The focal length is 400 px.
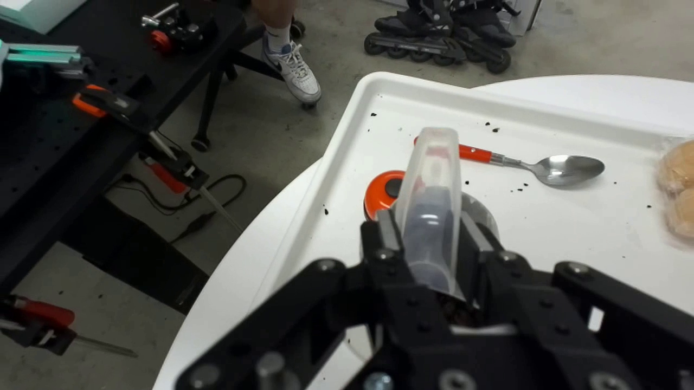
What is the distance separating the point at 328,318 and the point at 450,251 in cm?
6.1

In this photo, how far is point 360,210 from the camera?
43.7 cm

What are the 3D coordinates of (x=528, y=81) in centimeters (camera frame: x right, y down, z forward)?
(23.5, -14.7, 51.1)

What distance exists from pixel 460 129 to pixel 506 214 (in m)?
0.121

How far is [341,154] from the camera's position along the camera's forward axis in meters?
0.460

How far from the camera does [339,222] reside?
434mm

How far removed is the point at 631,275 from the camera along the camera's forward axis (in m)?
0.370

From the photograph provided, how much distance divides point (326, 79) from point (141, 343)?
1167 millimetres

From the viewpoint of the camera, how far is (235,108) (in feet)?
5.338

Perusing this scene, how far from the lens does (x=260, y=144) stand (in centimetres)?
151.9

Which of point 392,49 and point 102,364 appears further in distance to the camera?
point 392,49

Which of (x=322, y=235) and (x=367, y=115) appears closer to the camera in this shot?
(x=322, y=235)

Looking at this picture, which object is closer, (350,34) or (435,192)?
(435,192)

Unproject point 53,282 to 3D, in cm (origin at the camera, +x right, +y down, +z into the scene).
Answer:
(-96.8, 28.9, 131.6)

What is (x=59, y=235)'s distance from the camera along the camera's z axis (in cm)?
37.6

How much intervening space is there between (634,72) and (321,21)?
131.2 cm

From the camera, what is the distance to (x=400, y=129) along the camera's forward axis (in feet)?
1.595
